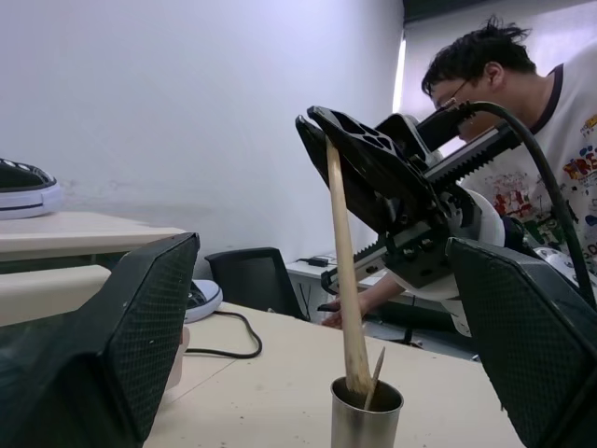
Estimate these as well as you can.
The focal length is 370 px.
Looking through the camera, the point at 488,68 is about 82.7 centimeters away.
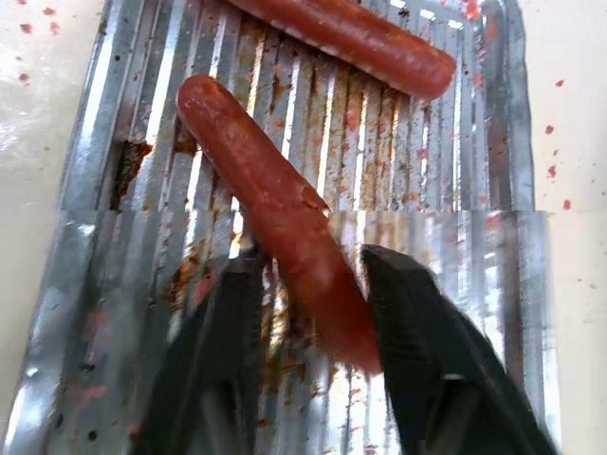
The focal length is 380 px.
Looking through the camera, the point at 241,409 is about 6.1 centimeters away.
